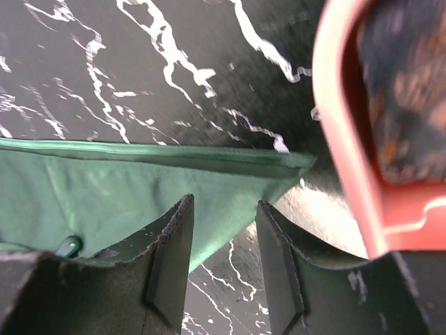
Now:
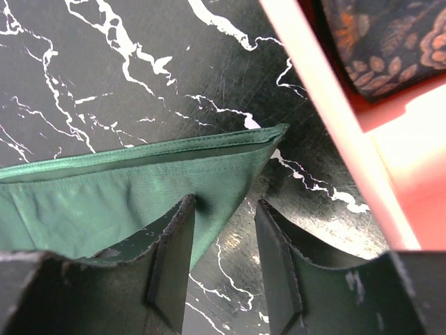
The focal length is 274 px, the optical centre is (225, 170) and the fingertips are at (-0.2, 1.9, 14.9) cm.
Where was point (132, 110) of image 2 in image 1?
[169, 112]
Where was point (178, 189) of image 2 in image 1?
[203, 192]
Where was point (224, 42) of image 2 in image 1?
[268, 69]
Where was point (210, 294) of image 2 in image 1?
[217, 282]
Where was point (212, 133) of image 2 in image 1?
[242, 147]
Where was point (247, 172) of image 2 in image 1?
[271, 190]
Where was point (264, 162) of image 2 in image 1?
[288, 186]
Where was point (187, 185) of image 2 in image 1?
[212, 191]
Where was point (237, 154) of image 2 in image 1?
[263, 172]
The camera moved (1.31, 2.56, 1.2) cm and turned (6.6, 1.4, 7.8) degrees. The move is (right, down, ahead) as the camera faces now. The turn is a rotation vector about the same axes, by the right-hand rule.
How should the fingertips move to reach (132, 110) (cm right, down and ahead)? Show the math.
In image 1: (169, 112)
Lens distortion: small
Without the rotation = (169, 112) rotated by (-6.6, -1.4, -7.8) degrees = (158, 152)
Parallax in y = 152 - 110 = 42 px
Pixels from centre = 152 - 170 = -18 px
Depth = (focal length * move down - pixels from centre * move ahead) / parallax = (274 * 2.56 - (-18) * 1.2) / 42 = (701.44 - (-21.6)) / 42 = 723.04 / 42 = 17.2 cm
Right of the camera = (x - centre x) * depth / focal length = (132 - 225) * 17.2 / 274 = -5.8 cm
Down from the camera = (y - centre y) * depth / focal length = (110 - 170) * 17.2 / 274 = -3.8 cm
Offset = (right, down, depth) - fingertips = (-5.8, -3.8, 17.2) - (-0.2, 1.9, 14.9) = (-5.6, -5.7, 2.3) cm
Between the fingers? no
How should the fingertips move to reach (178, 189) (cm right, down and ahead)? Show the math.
In image 1: (203, 192)
Lens distortion: small
Without the rotation = (203, 192) rotated by (-6.6, -1.4, -7.8) degrees = (201, 228)
Parallax in y = 228 - 189 = 39 px
Pixels from centre = 228 - 170 = 58 px
Depth = (focal length * move down - pixels from centre * move ahead) / parallax = (274 * 2.56 - 58 * 1.2) / 39 = (701.44 - 69.6) / 39 = 631.84 / 39 = 16.2 cm
Right of the camera = (x - centre x) * depth / focal length = (178 - 225) * 16.2 / 274 = -2.8 cm
Down from the camera = (y - centre y) * depth / focal length = (189 - 170) * 16.2 / 274 = 1.1 cm
Offset = (right, down, depth) - fingertips = (-2.8, 1.1, 16.2) - (-0.2, 1.9, 14.9) = (-2.6, -0.8, 1.3) cm
Between the fingers? maybe
